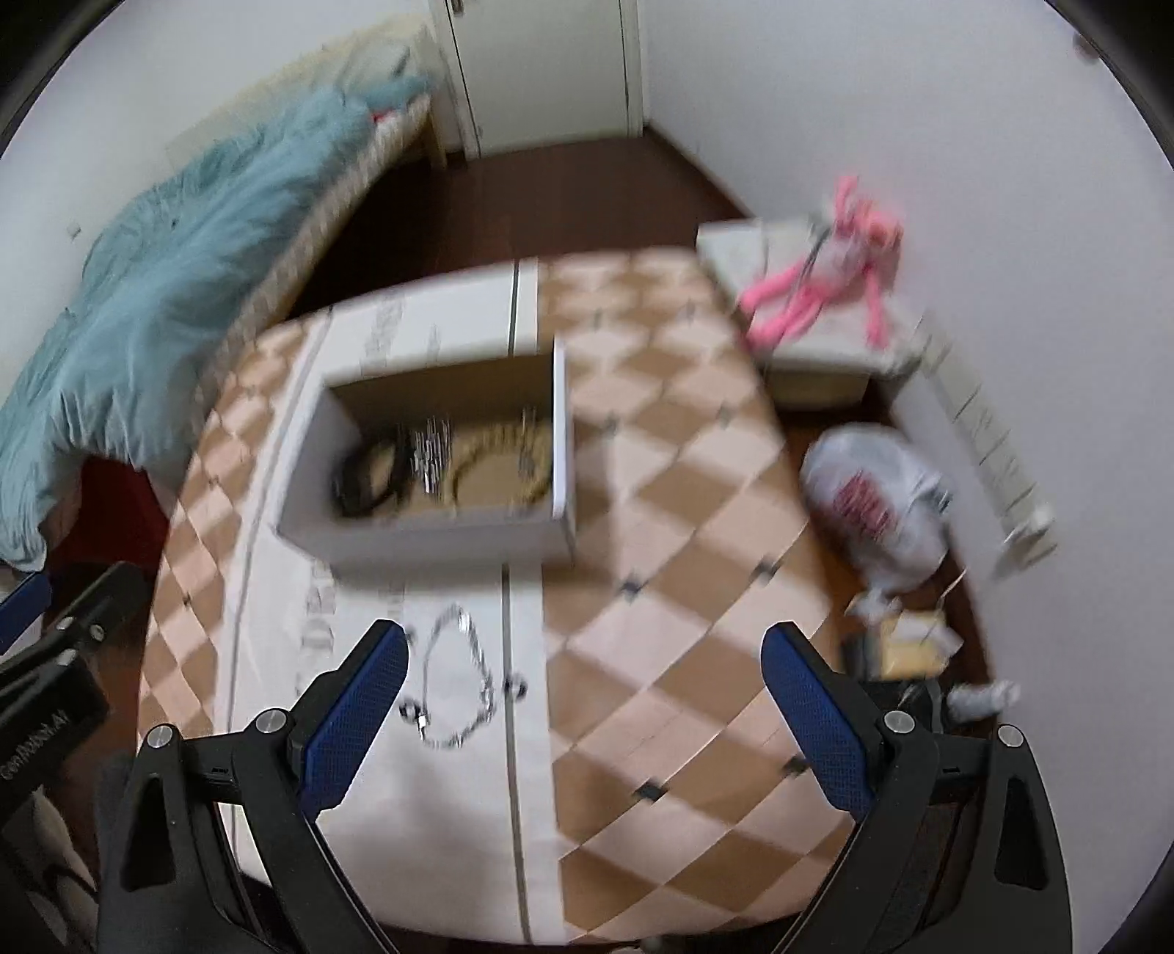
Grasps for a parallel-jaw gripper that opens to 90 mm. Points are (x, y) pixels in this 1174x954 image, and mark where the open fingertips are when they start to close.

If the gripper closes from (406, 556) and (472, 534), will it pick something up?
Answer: No

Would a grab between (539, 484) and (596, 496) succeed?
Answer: Yes

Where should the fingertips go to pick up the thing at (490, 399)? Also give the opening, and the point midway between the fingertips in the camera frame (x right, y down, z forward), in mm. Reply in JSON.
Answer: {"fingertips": [[381, 478], [434, 477]], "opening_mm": 45, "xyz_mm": [-127, -16, 309]}

